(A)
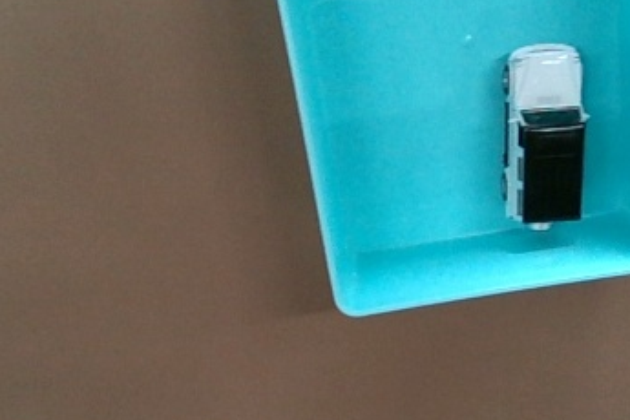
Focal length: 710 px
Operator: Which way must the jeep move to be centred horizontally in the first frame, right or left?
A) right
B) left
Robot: B) left
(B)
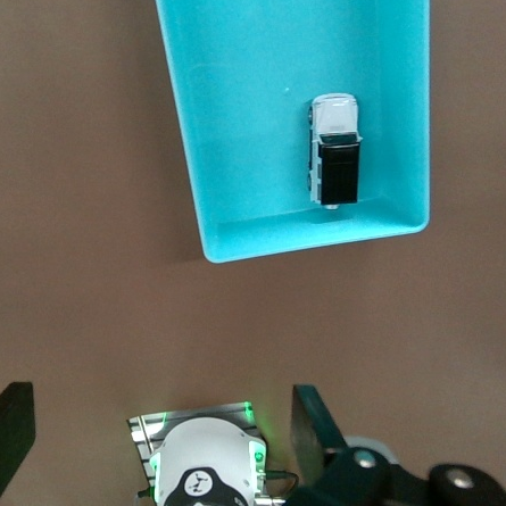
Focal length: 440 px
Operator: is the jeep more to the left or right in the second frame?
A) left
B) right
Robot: B) right
